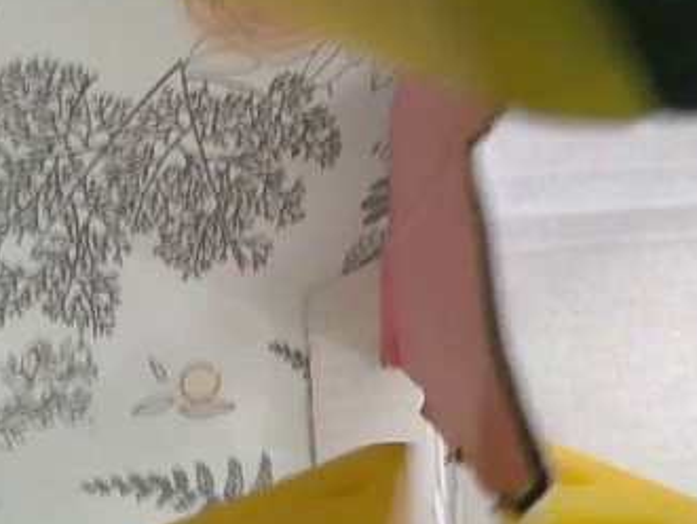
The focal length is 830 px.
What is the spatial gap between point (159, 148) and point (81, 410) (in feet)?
0.18

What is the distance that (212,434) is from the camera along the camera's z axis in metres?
0.17

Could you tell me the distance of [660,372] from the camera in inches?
6.74

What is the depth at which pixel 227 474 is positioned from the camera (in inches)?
6.59

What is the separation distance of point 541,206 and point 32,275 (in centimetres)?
10.6

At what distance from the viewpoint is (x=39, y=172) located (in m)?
0.18

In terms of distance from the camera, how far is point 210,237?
174 mm

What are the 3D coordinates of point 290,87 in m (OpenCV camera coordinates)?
(-0.013, -0.038, 0.180)

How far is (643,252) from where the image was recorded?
0.17 metres

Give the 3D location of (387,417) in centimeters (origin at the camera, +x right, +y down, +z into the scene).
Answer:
(0.8, 3.1, 16.8)

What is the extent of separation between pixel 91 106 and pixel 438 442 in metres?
0.10

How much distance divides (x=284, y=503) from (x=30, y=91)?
130 millimetres

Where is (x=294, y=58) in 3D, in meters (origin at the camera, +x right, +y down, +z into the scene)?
(-0.012, -0.045, 0.181)

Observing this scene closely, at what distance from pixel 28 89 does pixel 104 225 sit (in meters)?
0.03

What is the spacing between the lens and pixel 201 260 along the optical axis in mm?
174

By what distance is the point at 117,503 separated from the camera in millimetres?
166

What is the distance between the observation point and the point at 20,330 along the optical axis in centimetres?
17.1

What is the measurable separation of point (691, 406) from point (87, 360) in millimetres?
124
